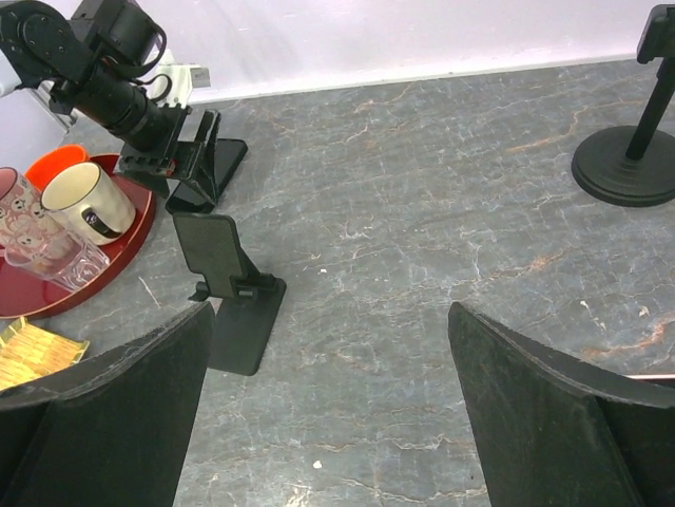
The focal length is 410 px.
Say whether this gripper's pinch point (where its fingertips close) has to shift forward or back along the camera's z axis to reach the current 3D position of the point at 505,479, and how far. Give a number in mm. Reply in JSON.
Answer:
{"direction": "back", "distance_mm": 48}

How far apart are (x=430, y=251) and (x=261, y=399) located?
0.238 metres

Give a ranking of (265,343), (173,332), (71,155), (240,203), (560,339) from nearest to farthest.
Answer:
1. (173,332)
2. (560,339)
3. (265,343)
4. (240,203)
5. (71,155)

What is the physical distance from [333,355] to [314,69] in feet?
1.627

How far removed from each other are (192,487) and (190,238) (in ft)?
0.758

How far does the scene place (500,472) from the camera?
0.104 metres

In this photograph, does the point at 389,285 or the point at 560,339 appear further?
the point at 389,285

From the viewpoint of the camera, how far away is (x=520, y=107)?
1.809ft

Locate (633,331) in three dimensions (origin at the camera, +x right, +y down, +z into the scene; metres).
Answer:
(0.264, 0.068, 0.362)

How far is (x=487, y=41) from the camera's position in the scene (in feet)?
1.980

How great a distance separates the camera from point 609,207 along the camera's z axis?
436mm

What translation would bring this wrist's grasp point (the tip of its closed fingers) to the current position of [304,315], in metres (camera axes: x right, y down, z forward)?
(-0.033, 0.046, 0.303)

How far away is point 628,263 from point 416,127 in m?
0.312

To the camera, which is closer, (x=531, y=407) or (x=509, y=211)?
(x=531, y=407)

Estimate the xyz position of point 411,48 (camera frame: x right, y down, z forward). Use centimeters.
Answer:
(11.7, -31.7, 63.1)

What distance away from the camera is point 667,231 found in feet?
1.332

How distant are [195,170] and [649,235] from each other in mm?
494

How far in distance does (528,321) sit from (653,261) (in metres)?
0.135

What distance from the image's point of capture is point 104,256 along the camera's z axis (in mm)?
564

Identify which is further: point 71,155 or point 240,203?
point 71,155

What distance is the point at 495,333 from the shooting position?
111 millimetres

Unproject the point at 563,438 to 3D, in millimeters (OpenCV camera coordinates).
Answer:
(42, 34, 75)

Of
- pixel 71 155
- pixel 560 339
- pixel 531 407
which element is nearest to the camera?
pixel 531 407

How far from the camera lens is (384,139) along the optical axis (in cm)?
58.0

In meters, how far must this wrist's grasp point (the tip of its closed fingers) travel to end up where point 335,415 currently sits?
0.268

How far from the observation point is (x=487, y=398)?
0.368ft

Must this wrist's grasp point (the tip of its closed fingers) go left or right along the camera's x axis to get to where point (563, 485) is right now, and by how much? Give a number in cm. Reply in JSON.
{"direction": "right", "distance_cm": 4.4}
